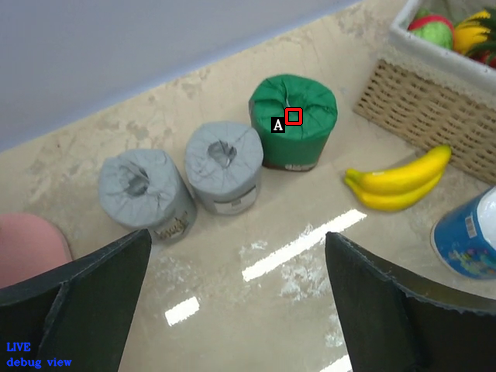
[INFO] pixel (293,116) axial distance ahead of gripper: 26.3 cm.
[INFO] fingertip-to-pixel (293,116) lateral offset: Right by 6.5 cm.
